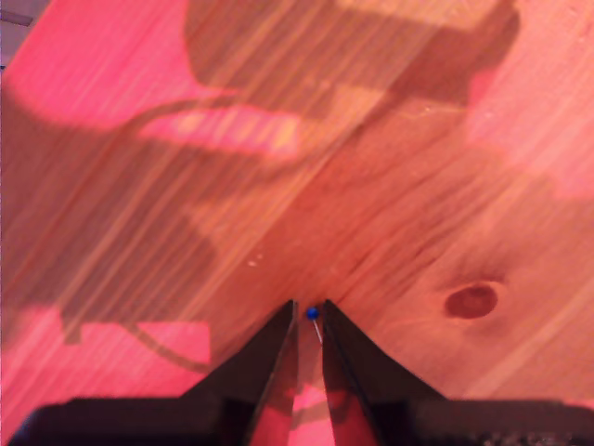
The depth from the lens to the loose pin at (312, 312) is 13.3 centimetres.
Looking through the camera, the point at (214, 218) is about 12.8 centimetres away.
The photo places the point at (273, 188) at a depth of 12.6 centimetres.
